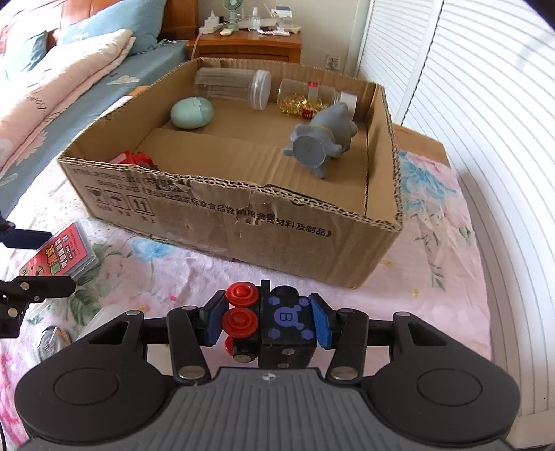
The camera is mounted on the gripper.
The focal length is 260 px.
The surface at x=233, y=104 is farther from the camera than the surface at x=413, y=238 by 9.0 centimeters.
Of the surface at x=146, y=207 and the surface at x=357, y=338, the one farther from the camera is the surface at x=146, y=207.
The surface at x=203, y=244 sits 18.2 centimeters from the camera.
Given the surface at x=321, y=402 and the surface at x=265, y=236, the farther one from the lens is the surface at x=265, y=236.
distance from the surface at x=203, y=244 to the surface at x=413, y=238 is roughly 18.3 centimeters
